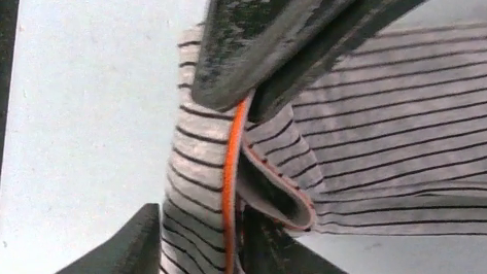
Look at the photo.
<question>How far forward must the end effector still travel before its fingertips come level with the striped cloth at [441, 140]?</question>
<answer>Approximately 6.7 cm.</answer>
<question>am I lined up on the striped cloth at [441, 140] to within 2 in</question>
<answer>no</answer>
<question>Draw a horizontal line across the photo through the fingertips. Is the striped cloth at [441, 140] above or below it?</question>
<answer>Above.</answer>
